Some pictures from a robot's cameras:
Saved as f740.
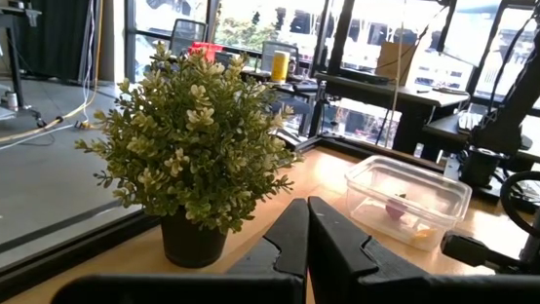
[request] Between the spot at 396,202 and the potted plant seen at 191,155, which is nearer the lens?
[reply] potted plant seen at 191,155
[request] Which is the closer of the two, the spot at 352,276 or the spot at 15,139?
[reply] spot at 352,276
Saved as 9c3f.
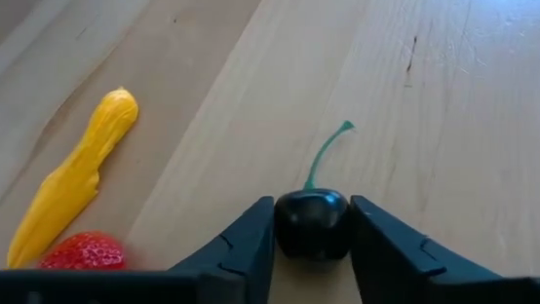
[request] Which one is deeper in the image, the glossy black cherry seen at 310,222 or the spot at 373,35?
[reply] spot at 373,35
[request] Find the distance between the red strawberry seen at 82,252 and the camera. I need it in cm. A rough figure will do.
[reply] 9
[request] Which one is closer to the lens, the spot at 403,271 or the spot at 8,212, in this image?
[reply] spot at 403,271
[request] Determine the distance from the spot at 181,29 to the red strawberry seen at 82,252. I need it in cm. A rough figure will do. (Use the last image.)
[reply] 10
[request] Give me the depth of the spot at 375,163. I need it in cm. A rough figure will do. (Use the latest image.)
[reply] 11
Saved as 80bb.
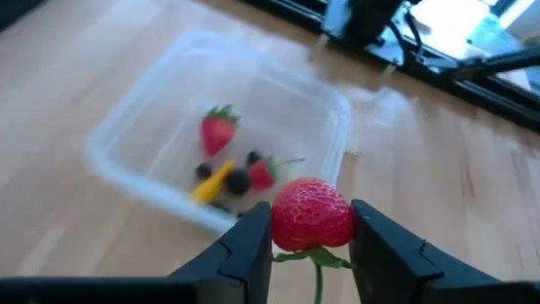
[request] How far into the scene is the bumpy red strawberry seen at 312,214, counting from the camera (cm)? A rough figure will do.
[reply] 9
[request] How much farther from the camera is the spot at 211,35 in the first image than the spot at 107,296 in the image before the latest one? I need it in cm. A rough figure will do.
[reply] 369
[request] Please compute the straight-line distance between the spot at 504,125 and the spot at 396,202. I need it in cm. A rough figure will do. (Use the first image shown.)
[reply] 35
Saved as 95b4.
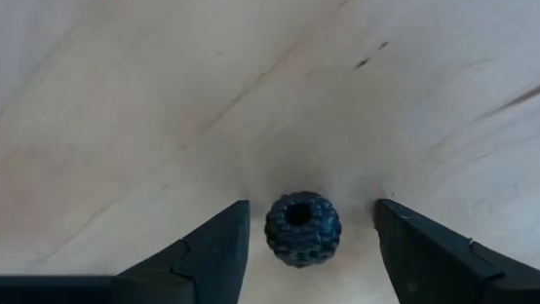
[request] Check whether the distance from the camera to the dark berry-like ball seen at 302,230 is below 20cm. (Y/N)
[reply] Y
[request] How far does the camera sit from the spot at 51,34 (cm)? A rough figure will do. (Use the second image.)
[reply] 13
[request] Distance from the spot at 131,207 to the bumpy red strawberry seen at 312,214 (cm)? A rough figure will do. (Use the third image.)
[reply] 20
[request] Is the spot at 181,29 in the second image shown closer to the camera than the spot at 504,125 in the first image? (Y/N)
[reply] Y
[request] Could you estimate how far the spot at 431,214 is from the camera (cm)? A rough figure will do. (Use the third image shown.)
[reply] 35
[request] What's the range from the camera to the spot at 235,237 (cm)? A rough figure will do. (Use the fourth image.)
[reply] 9
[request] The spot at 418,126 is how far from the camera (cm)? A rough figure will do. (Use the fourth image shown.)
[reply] 9
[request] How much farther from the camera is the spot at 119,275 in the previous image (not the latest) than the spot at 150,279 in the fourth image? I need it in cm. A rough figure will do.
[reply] 17
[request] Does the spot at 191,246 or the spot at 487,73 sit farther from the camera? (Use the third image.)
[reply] spot at 487,73
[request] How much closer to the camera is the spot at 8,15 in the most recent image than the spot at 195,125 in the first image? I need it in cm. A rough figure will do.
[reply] 15
